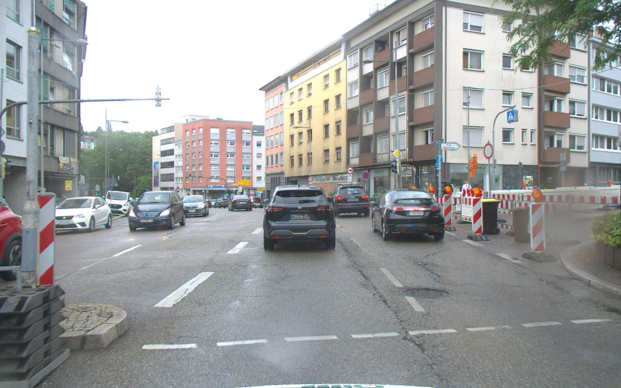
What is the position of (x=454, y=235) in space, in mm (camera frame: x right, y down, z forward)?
(4380, 1336, 16509)

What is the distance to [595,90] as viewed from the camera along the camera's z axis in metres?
48.5

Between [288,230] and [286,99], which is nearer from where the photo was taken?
[288,230]

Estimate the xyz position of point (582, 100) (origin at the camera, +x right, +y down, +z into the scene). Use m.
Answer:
(24.29, -7.83, 47.48)

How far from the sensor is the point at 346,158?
55682mm

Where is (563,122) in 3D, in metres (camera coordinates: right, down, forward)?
(21.49, -5.65, 45.19)

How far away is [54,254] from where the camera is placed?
6036 mm

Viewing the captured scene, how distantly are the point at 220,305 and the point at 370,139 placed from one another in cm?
4651

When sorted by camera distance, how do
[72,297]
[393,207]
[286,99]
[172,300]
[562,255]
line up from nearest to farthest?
[72,297], [172,300], [562,255], [393,207], [286,99]

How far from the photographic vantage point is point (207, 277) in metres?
9.30

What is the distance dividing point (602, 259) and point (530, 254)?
1.54 m

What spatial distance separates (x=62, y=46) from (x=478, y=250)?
33.5 feet

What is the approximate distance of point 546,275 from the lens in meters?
9.39

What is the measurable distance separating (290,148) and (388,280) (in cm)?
6348

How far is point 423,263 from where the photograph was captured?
10959 mm

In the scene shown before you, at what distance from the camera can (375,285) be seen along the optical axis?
27.7 feet

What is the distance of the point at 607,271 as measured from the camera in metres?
9.12

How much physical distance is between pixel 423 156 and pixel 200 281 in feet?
115

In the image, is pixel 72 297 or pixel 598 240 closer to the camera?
pixel 72 297

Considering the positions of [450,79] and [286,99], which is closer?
[450,79]

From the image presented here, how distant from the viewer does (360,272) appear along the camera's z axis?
385 inches

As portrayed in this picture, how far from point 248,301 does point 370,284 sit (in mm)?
2281

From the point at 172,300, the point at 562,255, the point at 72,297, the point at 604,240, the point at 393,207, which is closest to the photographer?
the point at 72,297
